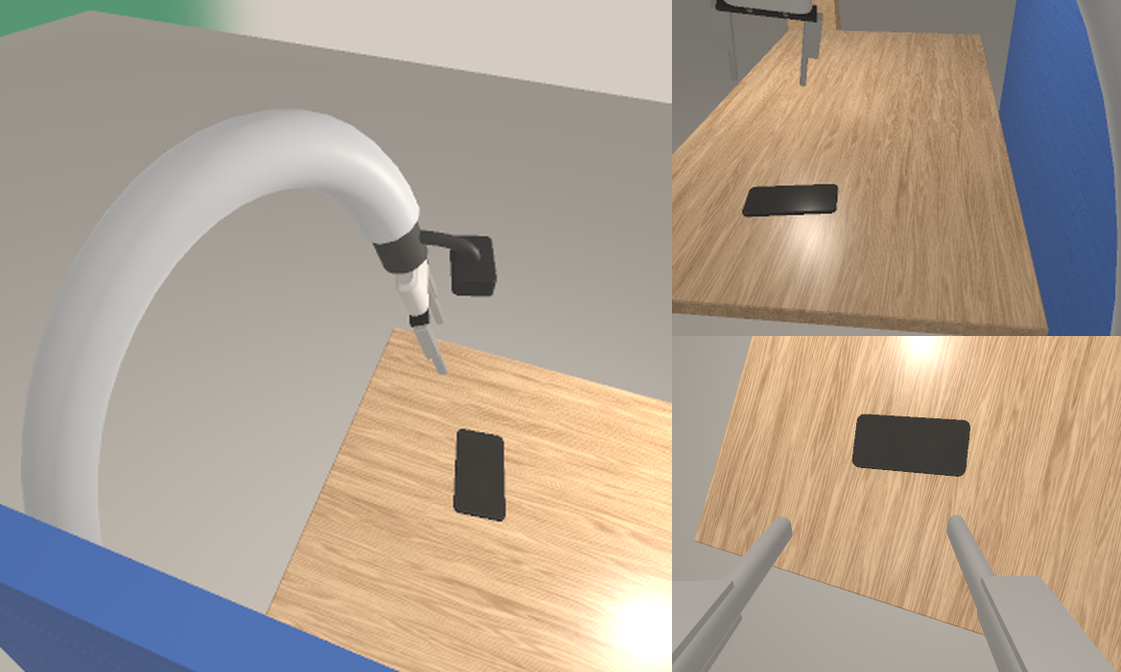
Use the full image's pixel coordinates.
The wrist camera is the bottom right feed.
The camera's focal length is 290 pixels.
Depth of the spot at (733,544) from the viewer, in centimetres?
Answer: approx. 44.9 centimetres
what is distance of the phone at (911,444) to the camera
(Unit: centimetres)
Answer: approx. 40.7 centimetres
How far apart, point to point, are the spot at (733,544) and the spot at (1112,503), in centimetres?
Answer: approx. 52.9 centimetres
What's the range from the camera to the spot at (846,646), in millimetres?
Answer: approx. 1083 millimetres
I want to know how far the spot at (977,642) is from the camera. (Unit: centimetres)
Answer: approx. 101.3 centimetres
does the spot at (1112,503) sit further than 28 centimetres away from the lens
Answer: yep
